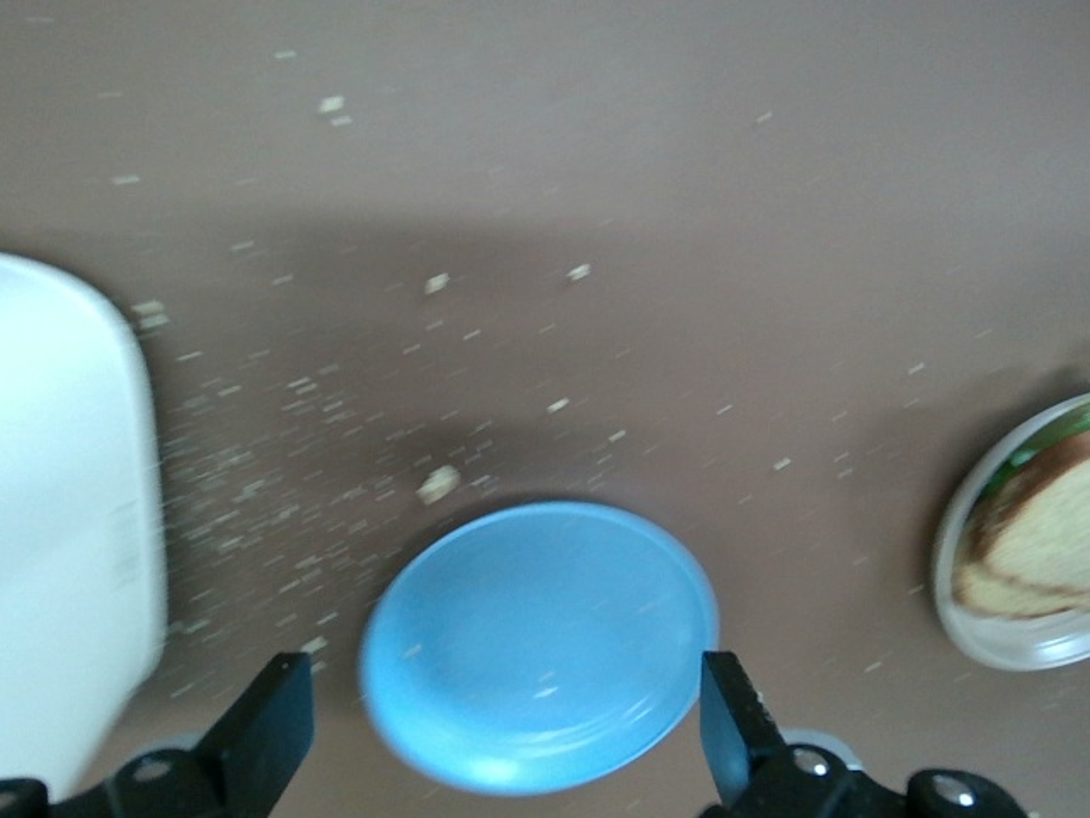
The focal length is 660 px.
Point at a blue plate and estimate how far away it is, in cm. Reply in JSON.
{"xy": [532, 651], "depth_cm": 39.3}
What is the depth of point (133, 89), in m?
0.268
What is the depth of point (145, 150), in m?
0.276
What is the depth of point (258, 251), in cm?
29.7
